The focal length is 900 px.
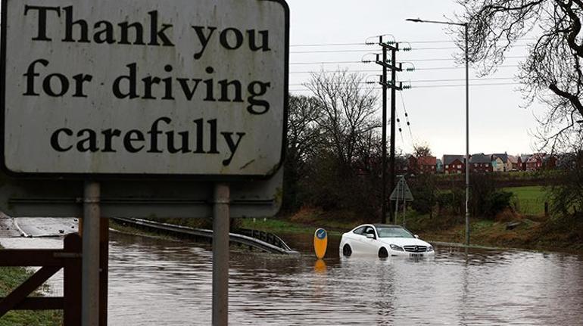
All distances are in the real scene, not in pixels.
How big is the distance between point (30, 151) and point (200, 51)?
758 millimetres

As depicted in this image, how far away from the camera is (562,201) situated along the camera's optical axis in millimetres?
40500

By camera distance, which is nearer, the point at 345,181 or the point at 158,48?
the point at 158,48

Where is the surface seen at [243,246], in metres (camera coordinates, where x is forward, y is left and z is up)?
(33.12, 1.77, -3.07)

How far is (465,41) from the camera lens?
38.8 m

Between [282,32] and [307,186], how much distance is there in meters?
66.1

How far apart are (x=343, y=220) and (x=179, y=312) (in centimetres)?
4867

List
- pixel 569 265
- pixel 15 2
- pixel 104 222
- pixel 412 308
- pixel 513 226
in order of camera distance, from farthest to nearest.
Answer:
pixel 513 226 > pixel 569 265 > pixel 412 308 > pixel 104 222 > pixel 15 2

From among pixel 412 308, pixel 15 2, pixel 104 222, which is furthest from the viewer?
pixel 412 308

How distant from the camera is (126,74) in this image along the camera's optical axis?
3494mm

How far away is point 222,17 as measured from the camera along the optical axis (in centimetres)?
356

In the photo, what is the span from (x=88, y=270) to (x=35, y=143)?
0.53 metres

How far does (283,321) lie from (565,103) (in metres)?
24.9

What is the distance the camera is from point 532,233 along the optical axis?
41375mm

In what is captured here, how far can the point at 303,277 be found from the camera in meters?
21.4

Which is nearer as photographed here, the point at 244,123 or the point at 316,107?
the point at 244,123

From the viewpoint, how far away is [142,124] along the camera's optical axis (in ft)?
11.6

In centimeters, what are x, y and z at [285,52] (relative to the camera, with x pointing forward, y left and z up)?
(365, 2, 45)

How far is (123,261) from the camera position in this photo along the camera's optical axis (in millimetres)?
25719

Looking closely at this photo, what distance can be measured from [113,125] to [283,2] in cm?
84

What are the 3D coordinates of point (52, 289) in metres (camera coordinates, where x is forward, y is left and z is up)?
(16.98, 4.51, -2.39)

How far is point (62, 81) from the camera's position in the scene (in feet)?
11.3

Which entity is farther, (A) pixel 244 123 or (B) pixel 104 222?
(B) pixel 104 222
